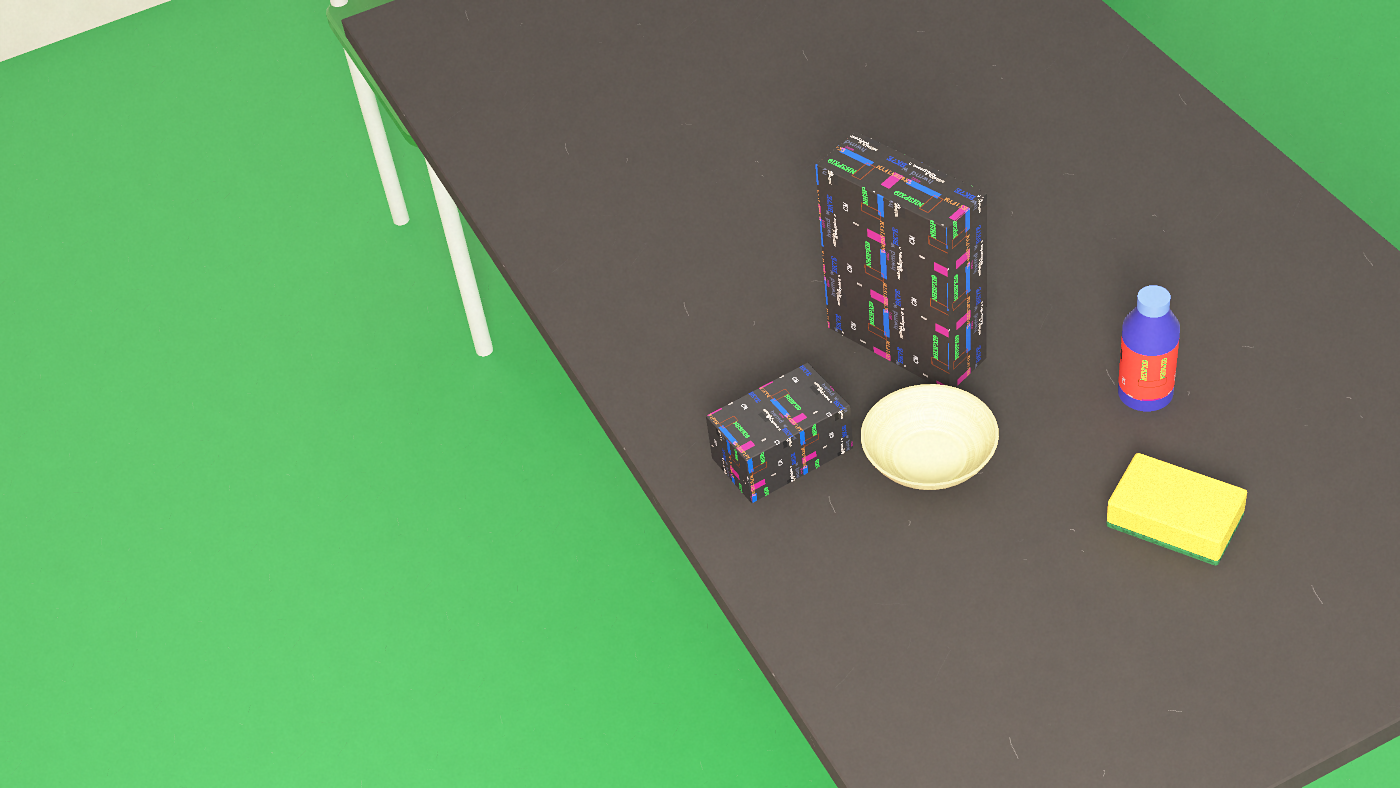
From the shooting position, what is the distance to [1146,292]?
72.18 inches

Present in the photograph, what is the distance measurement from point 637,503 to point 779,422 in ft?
3.545

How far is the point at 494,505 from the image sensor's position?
2.944 meters

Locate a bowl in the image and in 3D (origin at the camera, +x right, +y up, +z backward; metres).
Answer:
(929, 436), at (0.223, -0.041, -1.906)

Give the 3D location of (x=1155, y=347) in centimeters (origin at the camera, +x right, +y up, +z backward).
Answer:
(42.8, 4.4, -184.0)

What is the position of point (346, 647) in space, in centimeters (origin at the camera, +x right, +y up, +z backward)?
(-50.3, -36.1, -278.8)

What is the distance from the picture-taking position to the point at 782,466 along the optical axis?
1866 millimetres

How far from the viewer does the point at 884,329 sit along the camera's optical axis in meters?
1.958

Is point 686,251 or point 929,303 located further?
point 686,251

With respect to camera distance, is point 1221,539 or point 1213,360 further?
point 1213,360

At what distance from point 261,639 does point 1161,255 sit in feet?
4.719

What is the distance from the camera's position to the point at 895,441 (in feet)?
6.241

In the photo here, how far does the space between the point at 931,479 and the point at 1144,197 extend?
1.522 feet

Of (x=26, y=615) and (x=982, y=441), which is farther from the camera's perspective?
(x=26, y=615)

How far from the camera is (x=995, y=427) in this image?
6.103 ft

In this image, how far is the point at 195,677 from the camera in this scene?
2.779 m

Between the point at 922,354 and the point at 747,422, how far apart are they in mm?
202

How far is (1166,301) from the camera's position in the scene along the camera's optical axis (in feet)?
5.980
